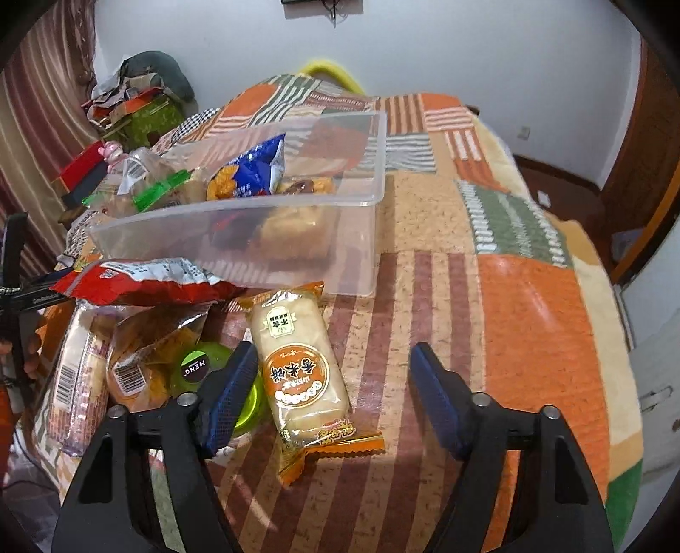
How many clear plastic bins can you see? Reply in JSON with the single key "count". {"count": 1}
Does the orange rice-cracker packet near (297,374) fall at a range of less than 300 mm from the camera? Yes.
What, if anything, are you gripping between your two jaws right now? Nothing; the jaws are open
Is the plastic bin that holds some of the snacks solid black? No, the plastic bin is clear and see-through.
